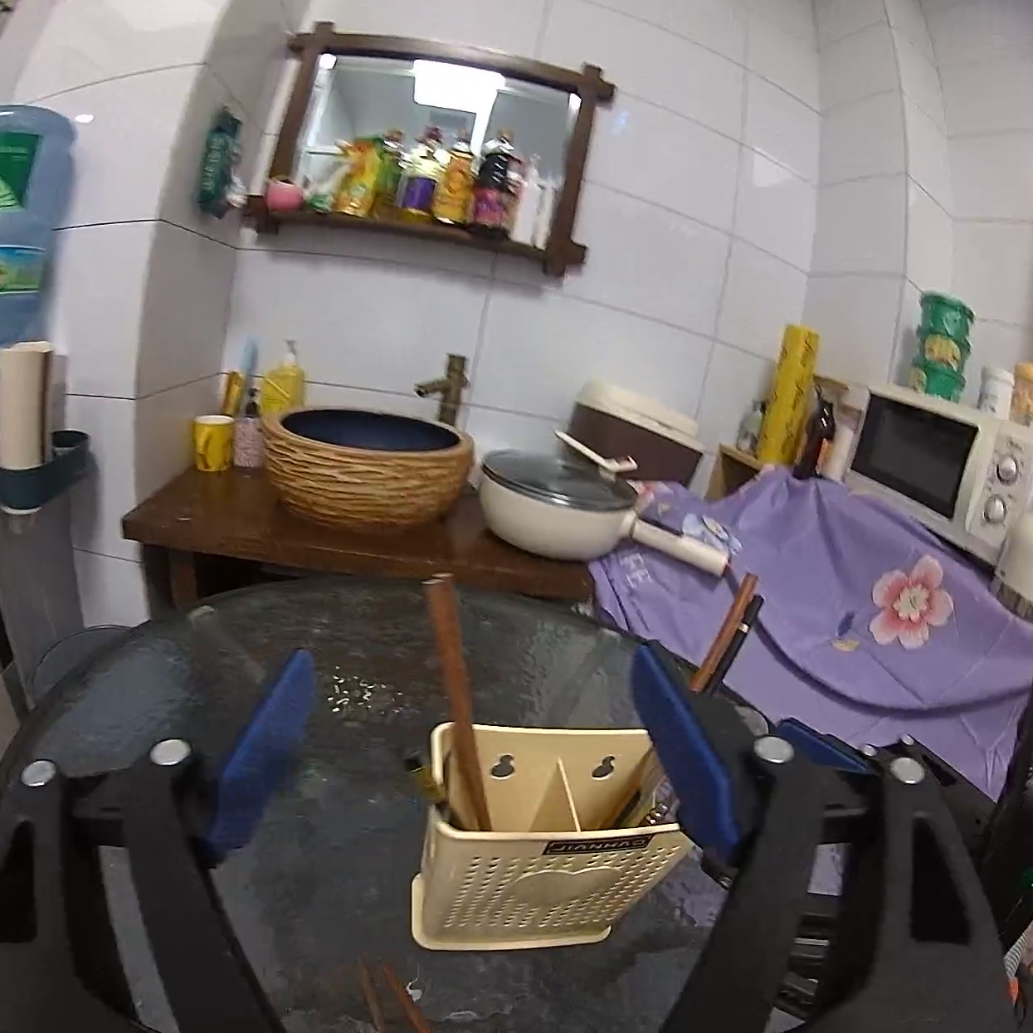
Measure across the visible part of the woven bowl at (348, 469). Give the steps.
Physical size ≈ 33.9 cm
Edges: (265, 459), (465, 481)
Apparent size = √((465 − 265)² + (481 − 459)²) = 201 px
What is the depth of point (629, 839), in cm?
18.9
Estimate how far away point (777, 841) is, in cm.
5.6
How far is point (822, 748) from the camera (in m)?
0.167
